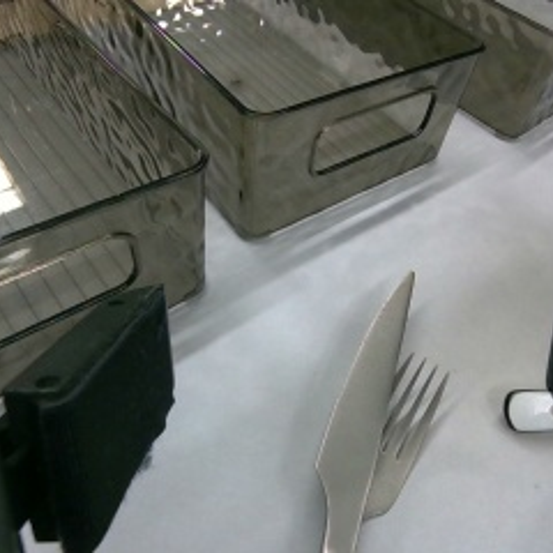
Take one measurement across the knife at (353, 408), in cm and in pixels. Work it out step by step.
Actual size ~ 1.9 cm
Endpoints: (337, 404), (384, 416)
Size in pixels = sqrt((384 - 337)**2 + (416 - 404)**2) = 49 px
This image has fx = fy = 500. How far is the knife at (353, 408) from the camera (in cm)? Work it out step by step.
Depth = focal length * actual size / size in pixels = 500 * 1.9 / 49 = 19.4 cm
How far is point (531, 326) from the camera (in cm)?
25.2
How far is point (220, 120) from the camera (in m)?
0.221
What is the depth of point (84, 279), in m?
0.226
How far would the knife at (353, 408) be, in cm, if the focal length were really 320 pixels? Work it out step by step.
Depth = focal length * actual size / size in pixels = 320 * 1.9 / 49 = 12.4 cm
